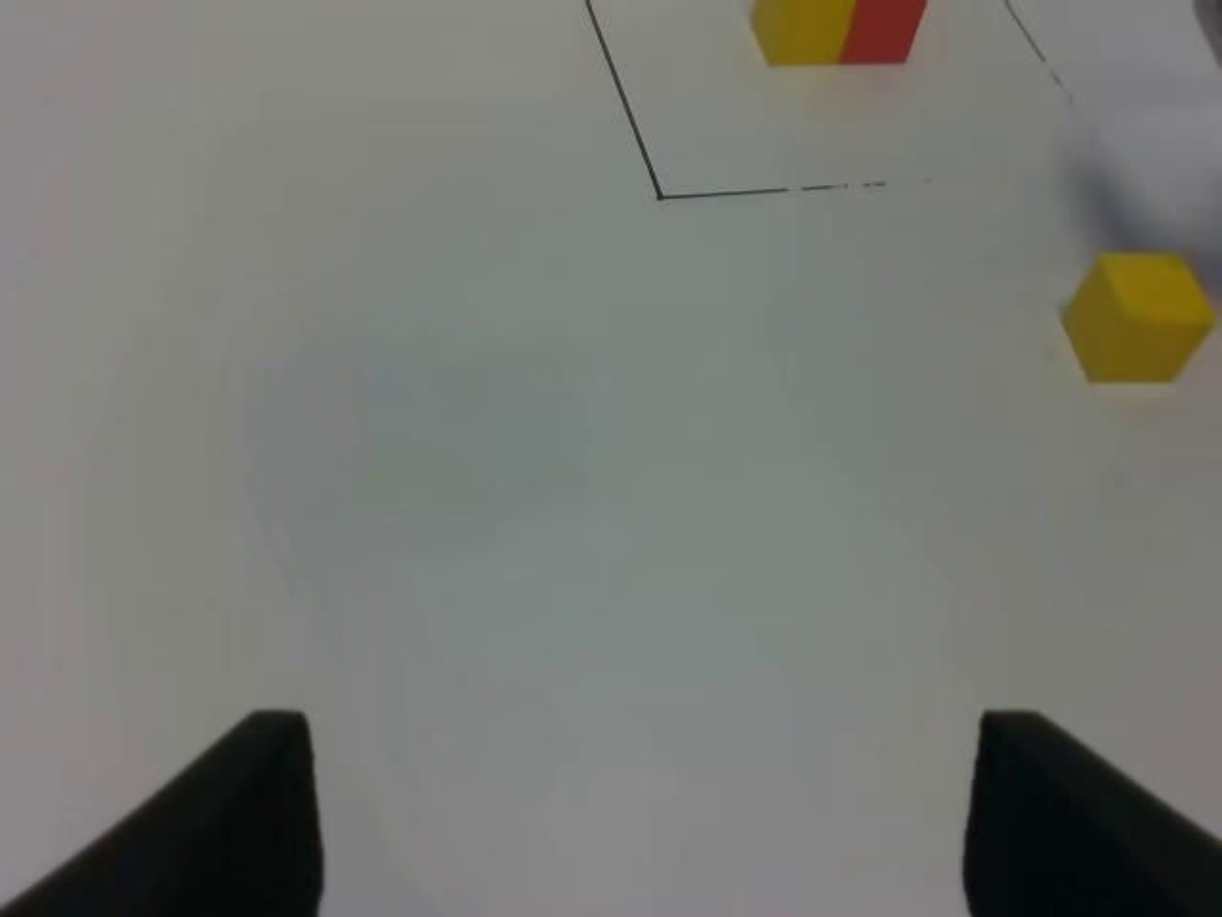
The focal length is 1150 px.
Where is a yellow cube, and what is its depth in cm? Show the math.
Pixel: (1138, 316)
Edges: (1138, 255), (1138, 381)
Size in pixels = 381 - 255 = 126 px
Real size ~ 5.0 cm
Depth = focal length * real size / size in pixels = 1150 * 5.0 / 126 = 45.6 cm
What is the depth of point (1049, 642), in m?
0.393
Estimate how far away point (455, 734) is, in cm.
34.6
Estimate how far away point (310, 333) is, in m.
0.439
